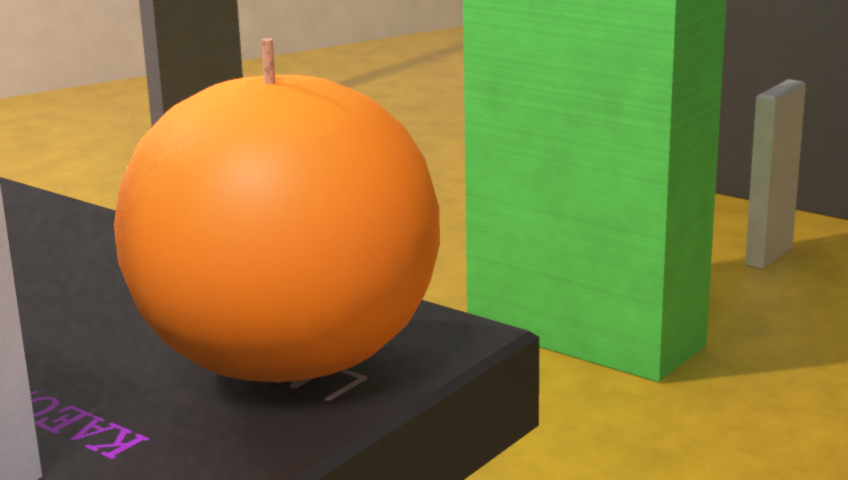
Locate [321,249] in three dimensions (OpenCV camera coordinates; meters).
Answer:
(-0.022, 0.002, 0.292)

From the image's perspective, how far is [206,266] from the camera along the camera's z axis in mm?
291

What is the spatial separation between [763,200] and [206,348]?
1.96m

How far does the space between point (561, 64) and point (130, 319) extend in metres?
1.47

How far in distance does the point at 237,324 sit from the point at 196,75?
2.72 meters

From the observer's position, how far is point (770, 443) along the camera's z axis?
1.70 meters

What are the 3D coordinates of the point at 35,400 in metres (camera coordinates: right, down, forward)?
(-0.092, 0.038, 0.323)

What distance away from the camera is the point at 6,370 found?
0.910ft

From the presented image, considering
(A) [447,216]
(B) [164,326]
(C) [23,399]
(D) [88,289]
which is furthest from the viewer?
(A) [447,216]

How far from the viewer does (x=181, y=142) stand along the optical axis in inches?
11.81

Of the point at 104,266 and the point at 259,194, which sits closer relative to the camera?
the point at 259,194

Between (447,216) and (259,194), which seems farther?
(447,216)

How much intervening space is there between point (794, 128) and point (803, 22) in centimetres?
25.8

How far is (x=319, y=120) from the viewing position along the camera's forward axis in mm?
301

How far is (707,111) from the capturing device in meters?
1.79

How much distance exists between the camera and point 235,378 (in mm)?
331

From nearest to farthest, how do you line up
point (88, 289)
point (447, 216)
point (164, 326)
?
1. point (164, 326)
2. point (88, 289)
3. point (447, 216)

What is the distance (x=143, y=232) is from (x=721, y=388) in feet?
5.30

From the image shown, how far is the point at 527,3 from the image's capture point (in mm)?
1794

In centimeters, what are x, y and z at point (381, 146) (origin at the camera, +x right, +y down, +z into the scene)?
(-0.9, -2.1, 30.5)

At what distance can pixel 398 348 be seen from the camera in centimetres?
34.5

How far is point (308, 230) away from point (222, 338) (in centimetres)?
3.2

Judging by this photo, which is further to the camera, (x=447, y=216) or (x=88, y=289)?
(x=447, y=216)
